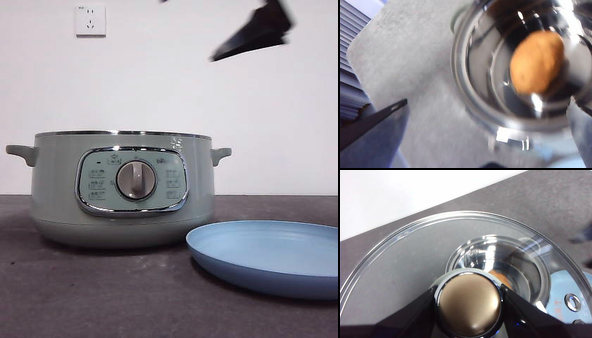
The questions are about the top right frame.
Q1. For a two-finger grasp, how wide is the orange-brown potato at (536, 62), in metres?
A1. About 0.071 m across.

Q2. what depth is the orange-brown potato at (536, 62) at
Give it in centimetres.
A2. 29.0 cm.

